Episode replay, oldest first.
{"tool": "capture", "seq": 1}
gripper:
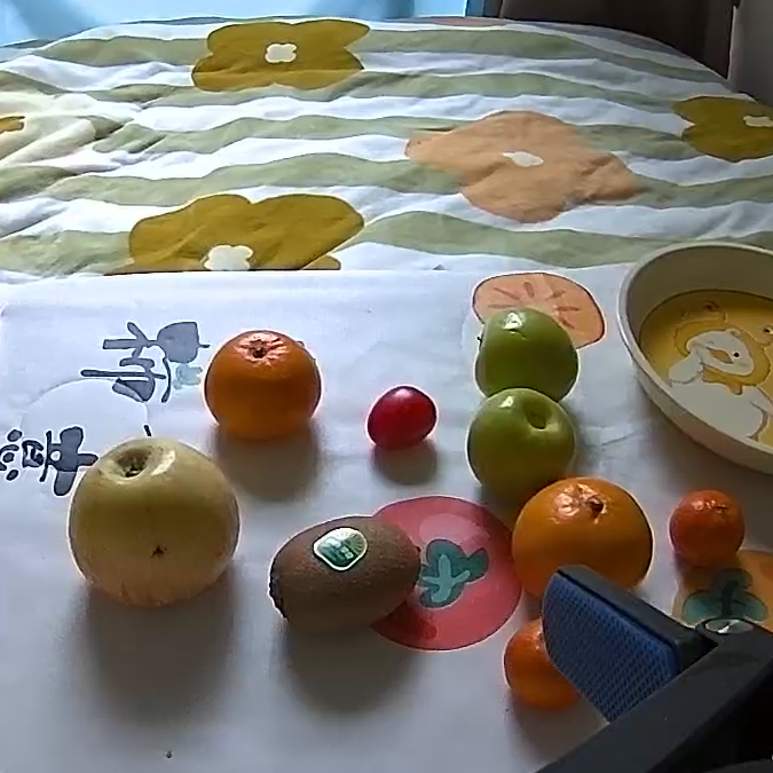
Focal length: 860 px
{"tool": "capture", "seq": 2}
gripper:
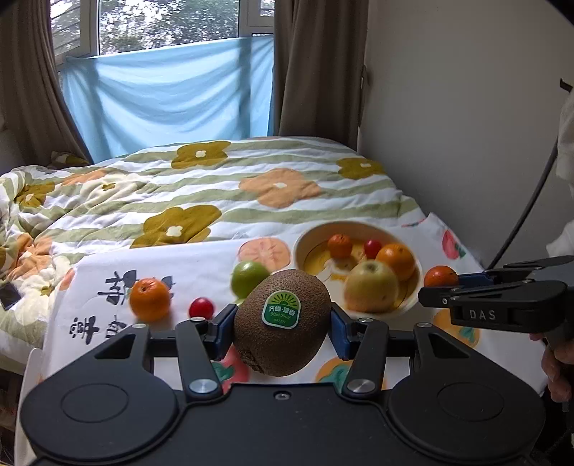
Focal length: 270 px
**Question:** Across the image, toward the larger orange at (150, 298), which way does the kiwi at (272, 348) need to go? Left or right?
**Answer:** left

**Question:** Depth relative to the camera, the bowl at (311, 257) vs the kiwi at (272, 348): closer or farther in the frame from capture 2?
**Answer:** farther

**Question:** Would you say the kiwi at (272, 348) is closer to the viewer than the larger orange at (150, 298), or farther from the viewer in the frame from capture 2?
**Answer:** closer

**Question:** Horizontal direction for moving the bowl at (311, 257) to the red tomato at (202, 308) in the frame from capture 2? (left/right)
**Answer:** left

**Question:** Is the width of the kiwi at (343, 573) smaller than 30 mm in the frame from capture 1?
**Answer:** no

